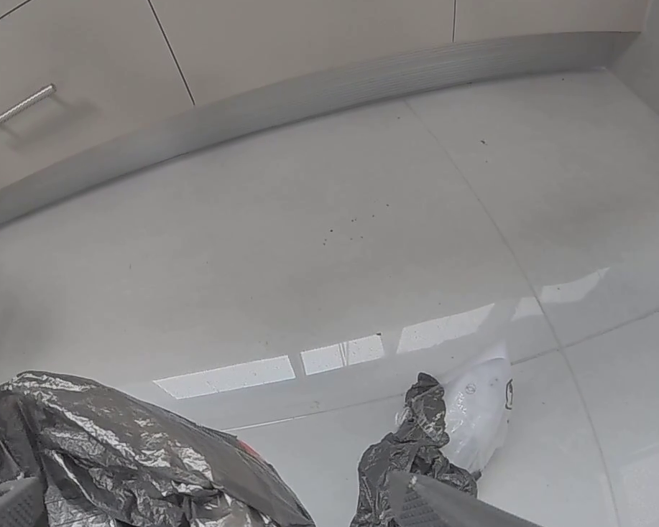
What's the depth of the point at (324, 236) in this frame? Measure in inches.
18.8 inches
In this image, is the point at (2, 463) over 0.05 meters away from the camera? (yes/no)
yes
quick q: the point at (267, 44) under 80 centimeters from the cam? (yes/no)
yes
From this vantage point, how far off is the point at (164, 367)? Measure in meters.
0.385 meters
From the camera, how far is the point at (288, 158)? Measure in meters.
0.566 meters
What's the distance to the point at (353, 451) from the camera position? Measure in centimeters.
33.6 centimeters
